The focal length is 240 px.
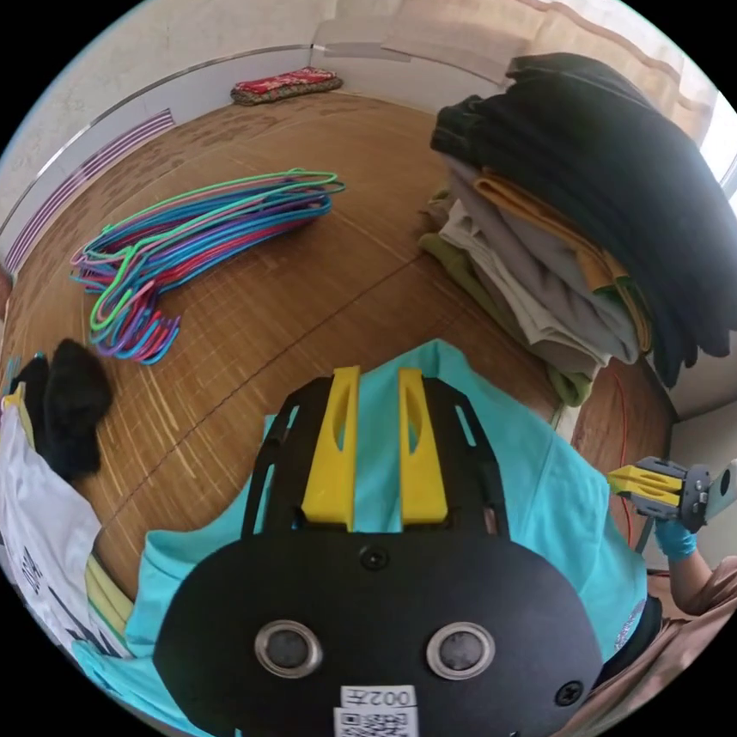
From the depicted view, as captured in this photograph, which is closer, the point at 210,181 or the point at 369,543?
the point at 369,543

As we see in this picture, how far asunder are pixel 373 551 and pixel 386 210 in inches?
20.86

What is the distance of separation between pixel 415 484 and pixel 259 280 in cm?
36.5

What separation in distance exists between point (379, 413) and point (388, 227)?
34.9 centimetres

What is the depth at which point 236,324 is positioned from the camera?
305 millimetres

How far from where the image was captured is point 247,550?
0.05 metres

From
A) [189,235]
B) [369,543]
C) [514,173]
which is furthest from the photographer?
[189,235]

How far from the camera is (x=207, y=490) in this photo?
0.22m

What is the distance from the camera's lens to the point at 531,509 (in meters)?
0.22

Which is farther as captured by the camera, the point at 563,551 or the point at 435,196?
the point at 435,196

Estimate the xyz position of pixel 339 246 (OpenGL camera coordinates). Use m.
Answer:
(-0.050, 0.203, -0.376)

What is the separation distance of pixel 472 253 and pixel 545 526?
388 mm

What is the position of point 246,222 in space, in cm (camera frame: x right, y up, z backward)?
(-17.1, 19.9, -27.7)

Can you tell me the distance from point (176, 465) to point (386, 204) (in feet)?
1.89

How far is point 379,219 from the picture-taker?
16.34 inches

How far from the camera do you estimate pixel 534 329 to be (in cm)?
28.7

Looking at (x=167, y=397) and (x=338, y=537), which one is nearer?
(x=338, y=537)

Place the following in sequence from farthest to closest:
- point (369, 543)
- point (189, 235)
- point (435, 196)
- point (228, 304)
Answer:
point (435, 196), point (228, 304), point (189, 235), point (369, 543)

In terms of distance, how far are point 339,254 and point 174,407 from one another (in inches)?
12.98

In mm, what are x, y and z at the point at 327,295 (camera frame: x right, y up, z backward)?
(-59, 105, -335)

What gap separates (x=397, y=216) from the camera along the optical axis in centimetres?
42.5

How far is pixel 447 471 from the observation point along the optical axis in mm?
70

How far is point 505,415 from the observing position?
10.17 inches
